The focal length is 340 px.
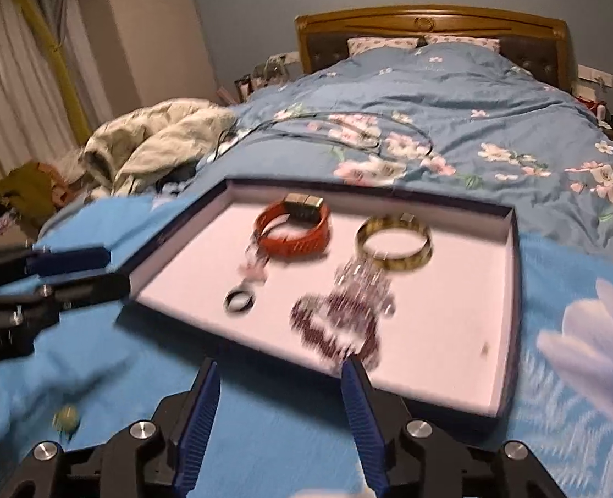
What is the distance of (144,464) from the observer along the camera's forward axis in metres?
0.059

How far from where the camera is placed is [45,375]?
0.207 m

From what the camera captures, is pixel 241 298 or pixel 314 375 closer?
pixel 314 375

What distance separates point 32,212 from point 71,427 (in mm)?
2007

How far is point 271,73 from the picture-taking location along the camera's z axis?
2.402 m

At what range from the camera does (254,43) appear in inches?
92.92

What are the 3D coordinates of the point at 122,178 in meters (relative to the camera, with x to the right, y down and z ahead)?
(-0.461, -0.191, 0.755)

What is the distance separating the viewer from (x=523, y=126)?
81.3 cm

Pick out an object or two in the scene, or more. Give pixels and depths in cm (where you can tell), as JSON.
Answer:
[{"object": "orange watch", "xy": [294, 231]}, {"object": "dark purple bead bracelet", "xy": [332, 330]}, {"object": "pale pendant", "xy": [254, 270], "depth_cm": 26.7}, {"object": "black ring", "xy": [239, 300]}, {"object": "yellow-green bangle", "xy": [394, 242]}, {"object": "pale bead bracelet", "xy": [363, 283]}]

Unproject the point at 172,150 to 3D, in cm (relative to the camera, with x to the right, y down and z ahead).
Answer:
(-35.2, -27.3, 83.2)

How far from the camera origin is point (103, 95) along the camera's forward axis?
2185mm

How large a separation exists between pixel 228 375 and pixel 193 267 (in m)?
0.128

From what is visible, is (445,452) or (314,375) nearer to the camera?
(445,452)

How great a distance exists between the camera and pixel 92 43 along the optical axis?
6.348 ft

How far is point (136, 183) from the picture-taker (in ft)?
2.514

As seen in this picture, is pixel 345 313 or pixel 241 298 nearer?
pixel 345 313

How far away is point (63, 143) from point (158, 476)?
2.816 meters

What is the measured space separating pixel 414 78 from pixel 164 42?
206.3 cm
